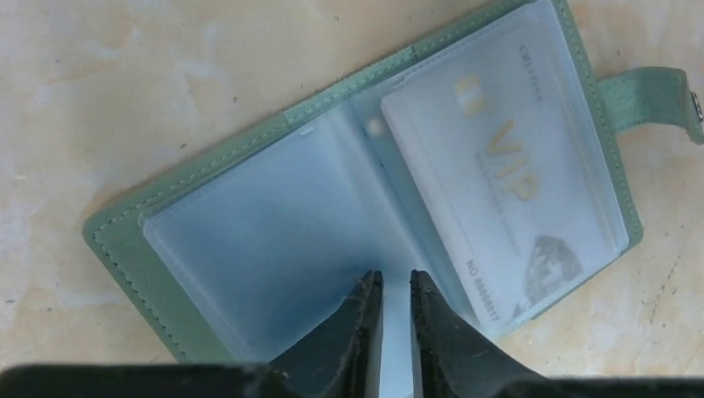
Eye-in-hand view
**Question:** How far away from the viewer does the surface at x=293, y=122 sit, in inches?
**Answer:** 5.6in

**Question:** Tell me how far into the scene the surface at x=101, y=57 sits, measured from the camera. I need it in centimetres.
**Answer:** 12.7cm

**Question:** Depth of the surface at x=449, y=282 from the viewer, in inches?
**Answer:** 6.2in

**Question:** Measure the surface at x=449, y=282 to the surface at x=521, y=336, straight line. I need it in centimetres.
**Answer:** 4.4cm

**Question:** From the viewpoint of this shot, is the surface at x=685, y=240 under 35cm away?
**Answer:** yes

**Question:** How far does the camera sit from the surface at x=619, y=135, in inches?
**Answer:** 7.0in

